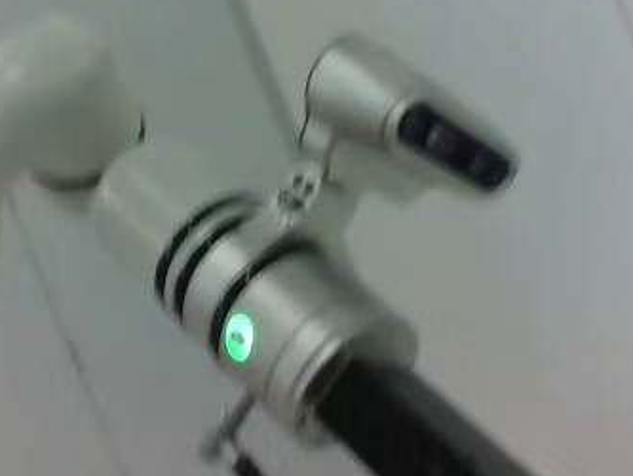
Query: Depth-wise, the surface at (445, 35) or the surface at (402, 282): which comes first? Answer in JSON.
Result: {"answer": "surface at (445, 35)"}
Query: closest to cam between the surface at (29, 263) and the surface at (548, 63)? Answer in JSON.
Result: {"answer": "surface at (548, 63)"}
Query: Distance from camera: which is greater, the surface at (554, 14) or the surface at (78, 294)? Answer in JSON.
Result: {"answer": "surface at (78, 294)"}
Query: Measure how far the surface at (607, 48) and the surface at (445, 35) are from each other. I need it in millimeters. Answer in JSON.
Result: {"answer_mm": 236}
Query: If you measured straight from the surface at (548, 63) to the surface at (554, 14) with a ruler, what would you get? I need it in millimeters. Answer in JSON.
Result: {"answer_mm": 44}
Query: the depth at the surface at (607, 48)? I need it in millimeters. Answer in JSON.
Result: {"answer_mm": 738}
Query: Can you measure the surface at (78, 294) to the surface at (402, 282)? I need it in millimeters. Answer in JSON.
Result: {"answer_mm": 465}
